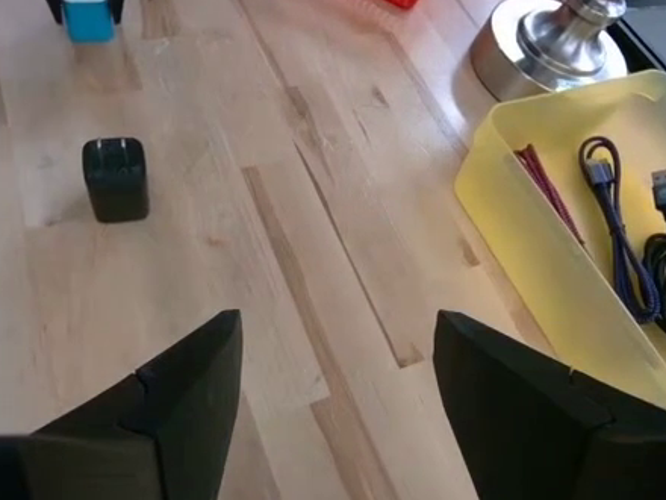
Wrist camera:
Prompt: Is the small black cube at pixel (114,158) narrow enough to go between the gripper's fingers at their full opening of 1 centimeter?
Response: No.

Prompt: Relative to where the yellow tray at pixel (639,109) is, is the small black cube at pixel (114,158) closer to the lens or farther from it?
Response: Closer.

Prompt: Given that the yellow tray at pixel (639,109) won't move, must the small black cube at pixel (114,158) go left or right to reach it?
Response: Right.

